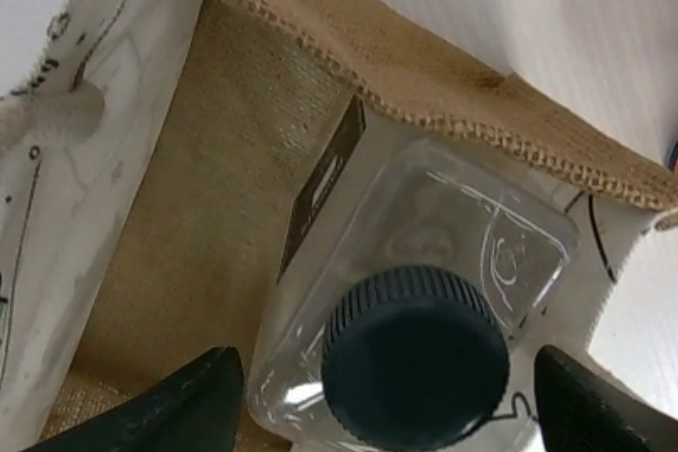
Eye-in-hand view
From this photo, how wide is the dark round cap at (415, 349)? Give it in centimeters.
Maybe 3.4 centimeters.
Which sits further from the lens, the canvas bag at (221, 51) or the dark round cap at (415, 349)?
The canvas bag, by depth.
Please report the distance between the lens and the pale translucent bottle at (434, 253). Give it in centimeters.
Looks like 12.8 centimeters.
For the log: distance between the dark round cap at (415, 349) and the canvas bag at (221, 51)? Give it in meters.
roughly 0.189 meters
